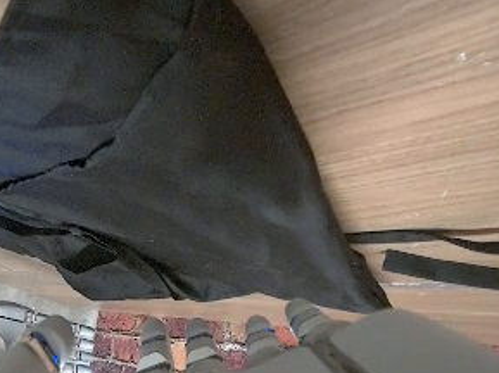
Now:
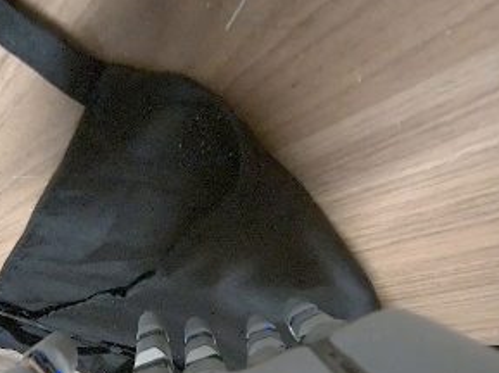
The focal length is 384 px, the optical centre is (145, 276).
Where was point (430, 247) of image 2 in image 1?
[370, 120]
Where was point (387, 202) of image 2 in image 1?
[335, 65]
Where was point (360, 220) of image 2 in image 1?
[309, 84]
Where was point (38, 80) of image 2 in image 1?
out of view
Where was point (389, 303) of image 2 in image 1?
[330, 182]
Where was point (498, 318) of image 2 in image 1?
[420, 200]
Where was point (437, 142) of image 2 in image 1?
out of view
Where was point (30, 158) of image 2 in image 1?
out of view
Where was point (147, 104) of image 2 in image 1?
out of view
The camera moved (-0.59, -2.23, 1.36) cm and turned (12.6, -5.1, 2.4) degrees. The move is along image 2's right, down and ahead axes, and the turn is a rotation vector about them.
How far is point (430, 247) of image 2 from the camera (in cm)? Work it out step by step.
Same point in image 1: (370, 120)
Lens distortion: small, but non-square pixels can throw off triangulation
Depth by eye ≈ 18.0 cm
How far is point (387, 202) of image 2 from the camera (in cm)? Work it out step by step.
Same point in image 1: (335, 65)
Lens distortion: small, but non-square pixels can throw off triangulation
Depth by eye ≈ 16.0 cm
